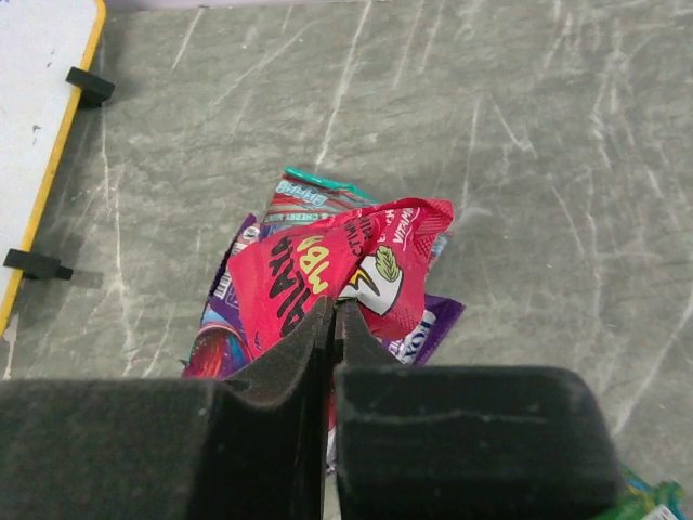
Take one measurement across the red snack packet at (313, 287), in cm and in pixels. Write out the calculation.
Physical span ≈ 7.7 cm
Endpoints: (239, 303), (427, 263)
Span in pixels = √((427 − 239)² + (303 − 263)²) = 192 px
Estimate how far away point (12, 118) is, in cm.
30.9
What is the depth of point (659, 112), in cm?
33.4
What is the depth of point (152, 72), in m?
0.365
